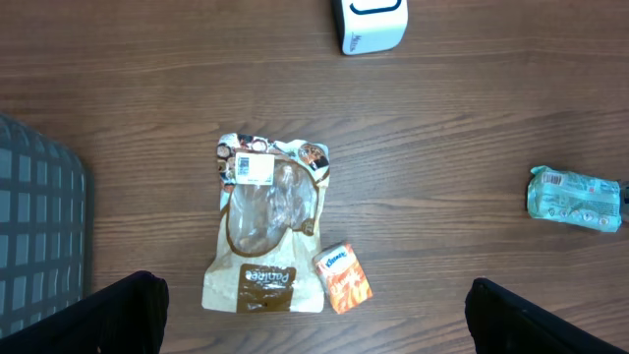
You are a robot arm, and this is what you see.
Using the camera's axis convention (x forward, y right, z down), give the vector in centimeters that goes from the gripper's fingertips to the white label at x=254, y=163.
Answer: (31.5, -8.0, -5.2)
